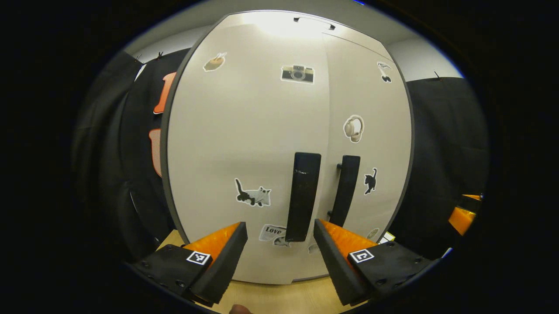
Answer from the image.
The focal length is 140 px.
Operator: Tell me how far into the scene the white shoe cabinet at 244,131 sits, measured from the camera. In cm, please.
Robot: approx. 19.4cm
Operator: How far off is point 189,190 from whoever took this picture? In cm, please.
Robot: approx. 20.4cm
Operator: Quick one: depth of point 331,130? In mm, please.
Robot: approx. 205mm
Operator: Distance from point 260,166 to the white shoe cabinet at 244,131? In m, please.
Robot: approx. 0.063m
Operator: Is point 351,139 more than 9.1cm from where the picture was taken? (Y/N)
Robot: Y
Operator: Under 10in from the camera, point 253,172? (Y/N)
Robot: Y
